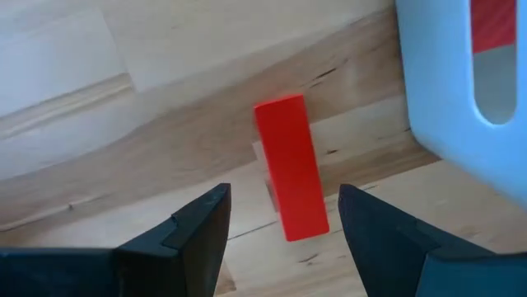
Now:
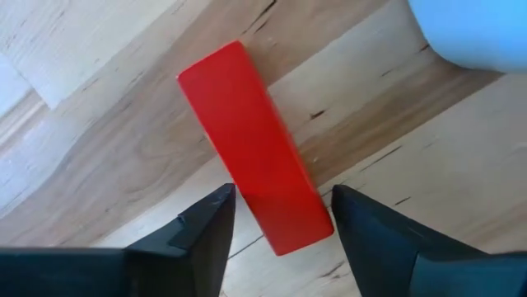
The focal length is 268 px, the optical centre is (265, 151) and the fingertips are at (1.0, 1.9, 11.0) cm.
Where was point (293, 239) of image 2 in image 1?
[300, 231]
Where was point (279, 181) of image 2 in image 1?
[302, 190]
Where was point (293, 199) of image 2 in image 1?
[307, 204]
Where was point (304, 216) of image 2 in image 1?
[310, 217]
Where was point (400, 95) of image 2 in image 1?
[385, 154]
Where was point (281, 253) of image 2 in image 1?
[289, 239]
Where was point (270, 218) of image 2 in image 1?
[289, 212]
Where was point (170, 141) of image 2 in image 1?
[225, 141]
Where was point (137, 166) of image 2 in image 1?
[192, 152]
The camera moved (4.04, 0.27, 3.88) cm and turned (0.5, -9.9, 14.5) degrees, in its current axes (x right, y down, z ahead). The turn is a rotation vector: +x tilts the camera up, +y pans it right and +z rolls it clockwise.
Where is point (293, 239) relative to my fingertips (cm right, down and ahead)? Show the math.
Same point in image 1: (300, 231)
Lens distortion: small
Without the rotation = (300, 231) rotated by (-0.5, 9.9, -14.5) degrees = (369, 219)
Shift in x = 369 - 293 = 76 px
Pixels from centre = 369 - 265 = 104 px
Depth = (focal length · move right - pixels from centre · move ahead) / shift = (268 · 4.04 - 104 · 3.88) / 76 = (1082.72 - 403.52) / 76 = 679.2 / 76 = 8.9 cm
Right of the camera = (x - centre x) · depth / focal length = (293 - 265) · 8.9 / 268 = 0.9 cm
Down from the camera = (y - centre y) · depth / focal length = (239 - 151) · 8.9 / 268 = 2.9 cm
Offset = (right, down, depth) - fingertips = (0.9, 2.9, 8.9) - (1.0, 1.9, 11.0) = (-0.1, 1.0, -2.1) cm
Would closing now pinch that exact spot? yes
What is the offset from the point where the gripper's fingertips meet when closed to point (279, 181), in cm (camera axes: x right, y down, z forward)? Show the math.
Same point in image 1: (302, 190)
Lens distortion: small
Without the rotation = (302, 190) rotated by (-0.5, 9.9, -14.5) degrees = (360, 177)
Shift in x = 360 - 279 = 81 px
Pixels from centre = 360 - 265 = 95 px
Depth = (focal length · move right - pixels from centre · move ahead) / shift = (268 · 4.04 - 95 · 3.88) / 81 = (1082.72 - 368.6) / 81 = 714.12 / 81 = 8.8 cm
Right of the camera = (x - centre x) · depth / focal length = (279 - 265) · 8.8 / 268 = 0.5 cm
Down from the camera = (y - centre y) · depth / focal length = (181 - 151) · 8.8 / 268 = 1.0 cm
Offset = (right, down, depth) - fingertips = (0.5, 1.0, 8.8) - (1.0, 1.9, 11.0) = (-0.5, -0.9, -2.2) cm
Would closing now pinch that exact spot? maybe
